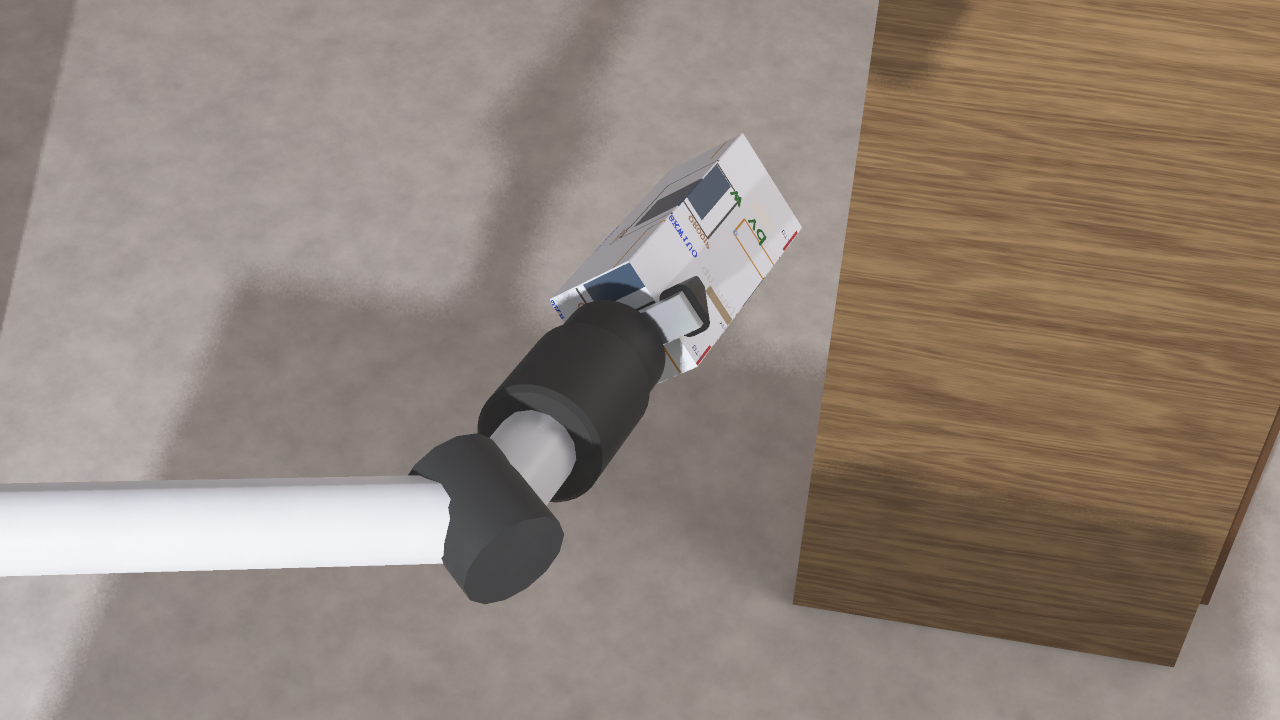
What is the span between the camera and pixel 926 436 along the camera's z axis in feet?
7.429

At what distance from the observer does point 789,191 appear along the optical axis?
3.047 metres

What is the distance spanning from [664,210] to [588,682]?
1.353 meters

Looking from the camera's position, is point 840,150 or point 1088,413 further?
point 840,150

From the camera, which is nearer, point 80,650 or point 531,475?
point 531,475

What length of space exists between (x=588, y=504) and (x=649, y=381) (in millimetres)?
1549

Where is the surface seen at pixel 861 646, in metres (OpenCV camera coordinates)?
(0.273, 0.353, 2.511)

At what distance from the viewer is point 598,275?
114.8 centimetres

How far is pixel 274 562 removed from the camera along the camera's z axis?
95.7cm

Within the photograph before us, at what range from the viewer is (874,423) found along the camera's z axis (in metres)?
2.264

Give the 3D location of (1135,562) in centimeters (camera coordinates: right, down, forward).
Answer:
(57.4, 23.5, 236.2)

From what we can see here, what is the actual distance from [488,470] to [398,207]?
2064 mm

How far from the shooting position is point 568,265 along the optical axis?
115.44 inches

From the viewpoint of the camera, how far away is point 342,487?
0.963 m

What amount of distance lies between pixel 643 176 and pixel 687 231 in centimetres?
188.0

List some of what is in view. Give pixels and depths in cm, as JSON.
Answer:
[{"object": "box", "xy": [688, 238], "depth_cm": 118.9}]

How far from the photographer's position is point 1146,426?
218.8 centimetres

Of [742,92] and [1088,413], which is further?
[742,92]
